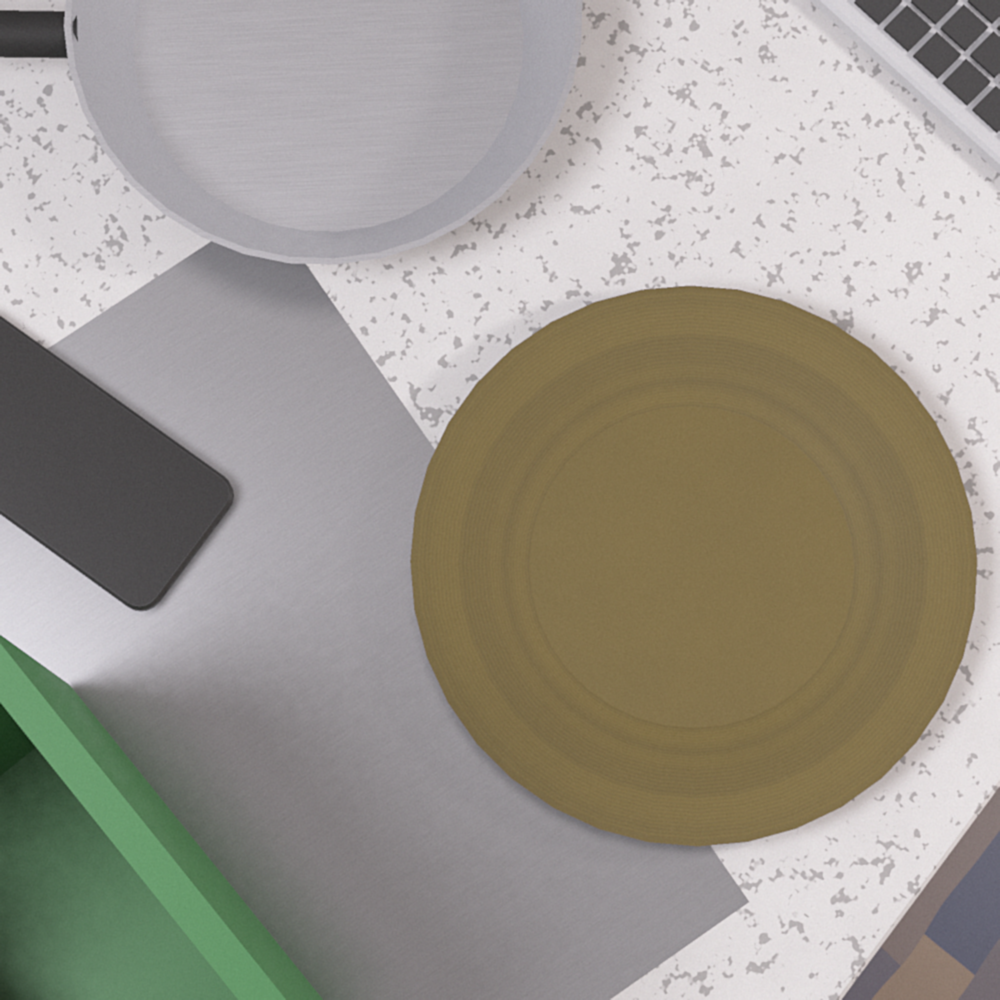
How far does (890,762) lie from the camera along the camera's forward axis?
126.4 centimetres

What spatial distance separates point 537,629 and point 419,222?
197 mm

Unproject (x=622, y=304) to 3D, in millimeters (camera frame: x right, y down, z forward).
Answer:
(57, -91, 1301)

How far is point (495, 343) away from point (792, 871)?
281 mm

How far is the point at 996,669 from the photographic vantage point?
1290 mm

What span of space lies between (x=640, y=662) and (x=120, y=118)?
0.35m

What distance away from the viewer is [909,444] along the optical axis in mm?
1293

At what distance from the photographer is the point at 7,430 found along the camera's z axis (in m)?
1.30

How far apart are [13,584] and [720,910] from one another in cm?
35.7

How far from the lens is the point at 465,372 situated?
131.4 centimetres

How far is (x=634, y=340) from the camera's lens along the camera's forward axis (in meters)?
1.30

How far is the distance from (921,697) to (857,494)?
0.10m

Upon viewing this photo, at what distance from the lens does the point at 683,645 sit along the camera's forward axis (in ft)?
4.22

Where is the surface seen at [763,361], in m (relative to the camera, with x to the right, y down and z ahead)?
(0.122, -0.064, 1.303)

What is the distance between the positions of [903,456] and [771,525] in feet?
0.23

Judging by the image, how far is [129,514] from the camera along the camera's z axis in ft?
4.24

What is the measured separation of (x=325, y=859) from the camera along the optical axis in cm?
127.4

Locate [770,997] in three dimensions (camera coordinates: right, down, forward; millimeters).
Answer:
(122, 224, 1264)
